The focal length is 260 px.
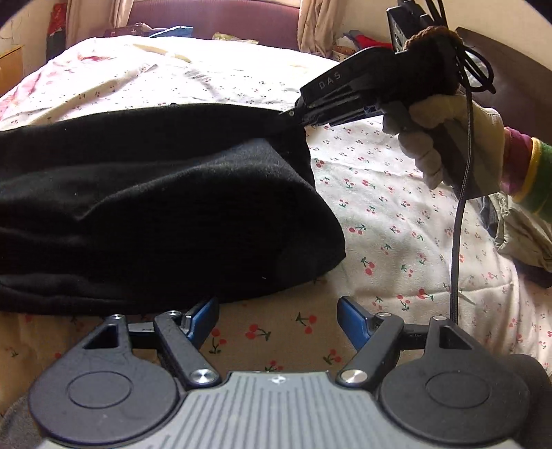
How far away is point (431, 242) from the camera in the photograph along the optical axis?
255 mm

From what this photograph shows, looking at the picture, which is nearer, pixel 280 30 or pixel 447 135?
pixel 447 135

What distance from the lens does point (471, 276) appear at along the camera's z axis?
0.233 meters

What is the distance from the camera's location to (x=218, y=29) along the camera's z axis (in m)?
1.436

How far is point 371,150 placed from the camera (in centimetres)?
37.0

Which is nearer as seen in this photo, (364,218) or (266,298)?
(266,298)

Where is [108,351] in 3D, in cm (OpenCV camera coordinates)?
(-5.1, 3.4, 6.1)

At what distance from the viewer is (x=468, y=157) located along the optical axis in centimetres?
15.3

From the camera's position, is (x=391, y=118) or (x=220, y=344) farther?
(x=391, y=118)

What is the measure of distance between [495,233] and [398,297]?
27.7 centimetres

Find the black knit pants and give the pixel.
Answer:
(166, 207)

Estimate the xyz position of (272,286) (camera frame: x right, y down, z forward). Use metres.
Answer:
(-0.003, 0.031, 0.169)

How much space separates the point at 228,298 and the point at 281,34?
7.005 ft

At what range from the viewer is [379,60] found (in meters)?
0.142

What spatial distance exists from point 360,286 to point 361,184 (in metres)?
0.140

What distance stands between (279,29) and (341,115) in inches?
78.17

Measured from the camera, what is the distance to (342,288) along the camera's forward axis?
189 mm

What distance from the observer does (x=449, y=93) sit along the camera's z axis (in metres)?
0.147
